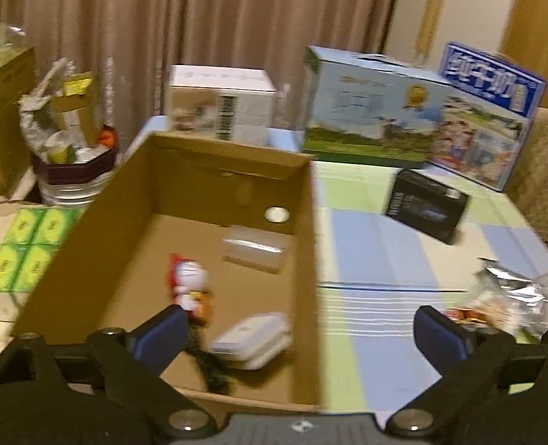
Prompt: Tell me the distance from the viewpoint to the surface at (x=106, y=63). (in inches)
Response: Looks like 56.7 in.

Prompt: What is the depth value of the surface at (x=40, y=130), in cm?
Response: The surface at (x=40, y=130) sits about 95.5 cm away.

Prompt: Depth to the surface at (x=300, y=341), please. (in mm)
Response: I'd estimate 330 mm.

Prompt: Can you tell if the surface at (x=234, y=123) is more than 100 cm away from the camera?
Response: no

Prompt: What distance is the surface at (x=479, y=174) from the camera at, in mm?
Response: That's 752 mm.

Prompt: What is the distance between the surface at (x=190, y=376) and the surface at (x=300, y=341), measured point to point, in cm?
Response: Close to 11.1 cm.

